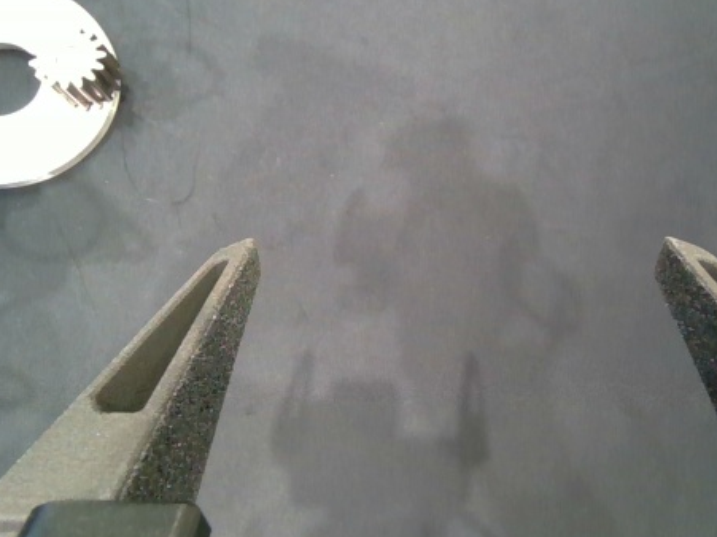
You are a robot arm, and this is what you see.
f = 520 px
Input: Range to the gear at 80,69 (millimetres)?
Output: 301 mm
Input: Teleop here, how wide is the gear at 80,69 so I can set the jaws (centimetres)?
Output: 3.8 cm
